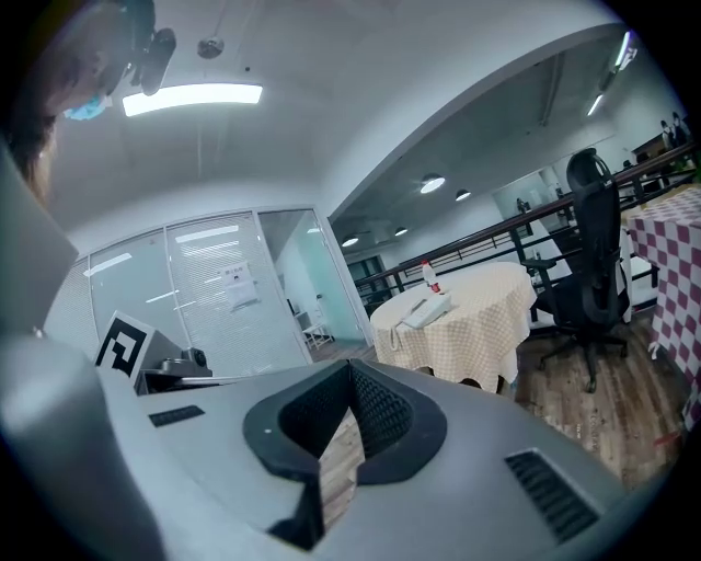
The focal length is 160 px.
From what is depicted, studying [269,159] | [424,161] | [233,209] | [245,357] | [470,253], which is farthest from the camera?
[470,253]

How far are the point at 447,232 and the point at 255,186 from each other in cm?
650.4

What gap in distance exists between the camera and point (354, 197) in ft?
7.433

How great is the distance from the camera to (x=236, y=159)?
184.6 centimetres

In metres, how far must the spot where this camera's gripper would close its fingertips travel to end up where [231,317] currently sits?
1.907

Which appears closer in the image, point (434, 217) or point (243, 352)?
point (243, 352)

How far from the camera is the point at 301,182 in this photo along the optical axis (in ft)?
7.937

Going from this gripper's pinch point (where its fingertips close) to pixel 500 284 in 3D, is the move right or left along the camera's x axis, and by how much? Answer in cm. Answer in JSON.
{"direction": "right", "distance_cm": 71.6}

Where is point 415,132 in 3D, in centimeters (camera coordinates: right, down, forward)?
(66.8, -146.2, 125.0)

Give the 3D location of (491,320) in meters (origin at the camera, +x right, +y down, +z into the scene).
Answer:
(0.538, 0.157, 0.498)

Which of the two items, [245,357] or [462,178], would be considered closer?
[245,357]

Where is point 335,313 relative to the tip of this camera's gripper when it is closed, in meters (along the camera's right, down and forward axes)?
(-0.214, 0.556, 2.701)

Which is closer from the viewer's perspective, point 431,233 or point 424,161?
point 424,161

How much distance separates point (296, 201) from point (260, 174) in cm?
68.9

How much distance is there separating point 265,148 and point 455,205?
6.242m

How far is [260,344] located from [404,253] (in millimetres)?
6794

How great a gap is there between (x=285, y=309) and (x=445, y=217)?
6.527 metres

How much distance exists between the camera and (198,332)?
4.221ft

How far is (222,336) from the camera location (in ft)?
4.658

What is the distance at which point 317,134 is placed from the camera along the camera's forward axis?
220.5cm

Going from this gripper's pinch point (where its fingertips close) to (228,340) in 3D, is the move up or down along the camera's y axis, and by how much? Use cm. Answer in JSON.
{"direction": "down", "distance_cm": 59.0}

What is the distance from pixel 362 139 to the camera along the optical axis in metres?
1.709

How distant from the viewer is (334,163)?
2182 millimetres

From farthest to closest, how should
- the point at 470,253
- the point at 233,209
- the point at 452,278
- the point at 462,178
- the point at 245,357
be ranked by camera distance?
the point at 470,253 > the point at 462,178 > the point at 233,209 > the point at 245,357 > the point at 452,278

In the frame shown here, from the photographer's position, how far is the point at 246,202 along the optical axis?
1.892 m

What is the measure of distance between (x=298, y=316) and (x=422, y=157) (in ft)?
16.728

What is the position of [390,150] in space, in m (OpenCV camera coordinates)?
(0.457, -1.396, 1.502)
